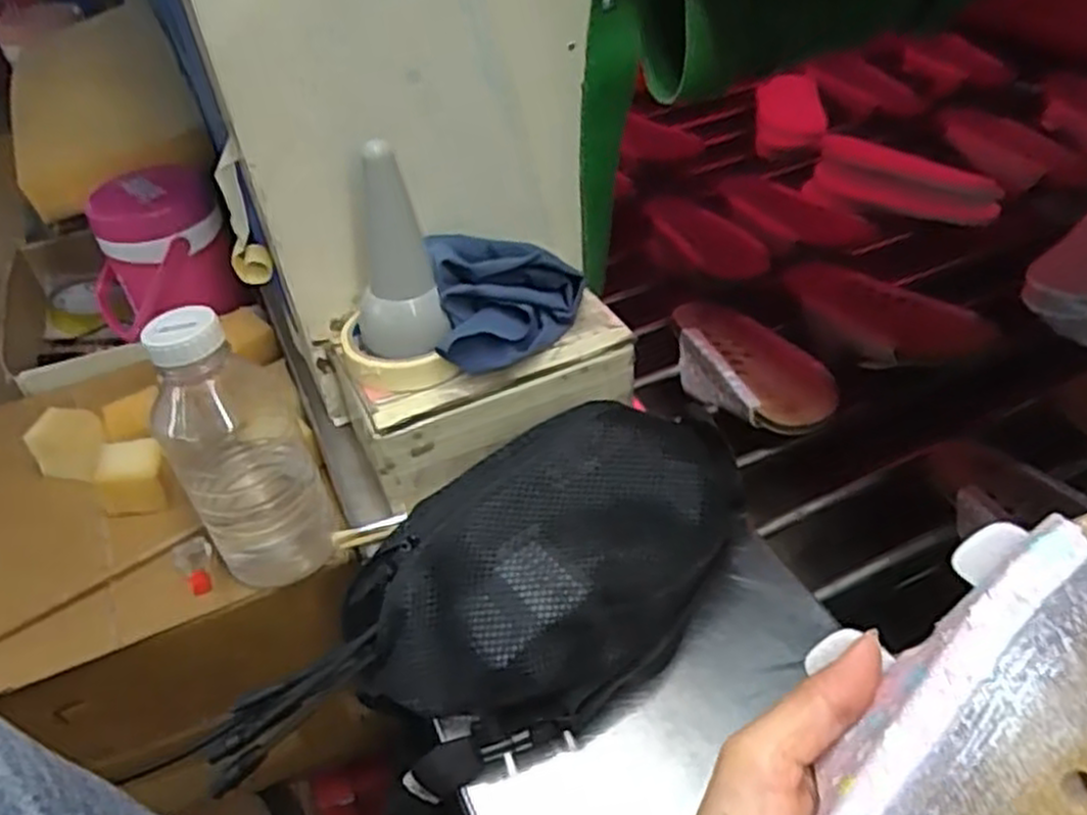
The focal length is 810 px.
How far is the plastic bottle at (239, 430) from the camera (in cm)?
58.8
